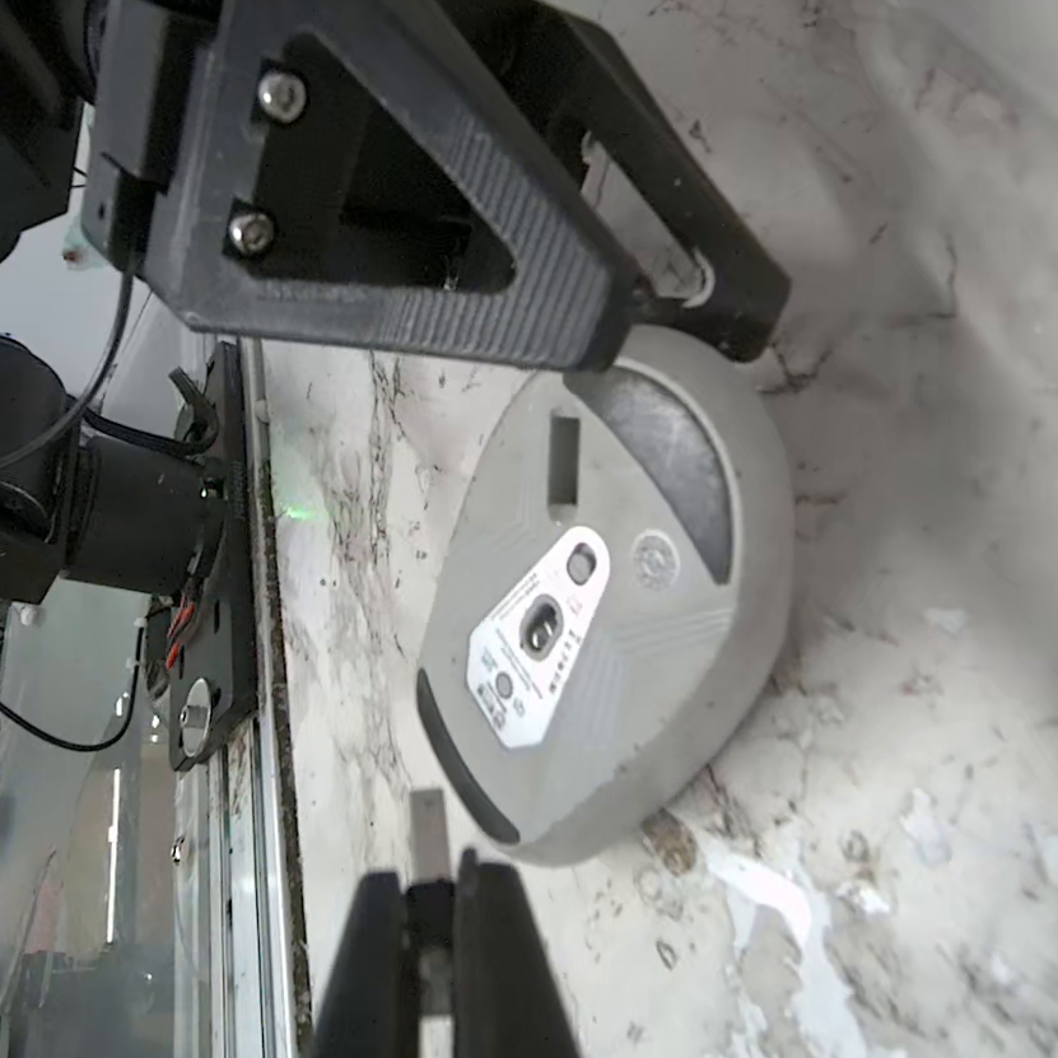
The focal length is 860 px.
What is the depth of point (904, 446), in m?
0.149
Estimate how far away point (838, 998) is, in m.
0.138
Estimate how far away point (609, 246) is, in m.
0.106
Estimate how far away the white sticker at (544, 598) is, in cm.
16.8
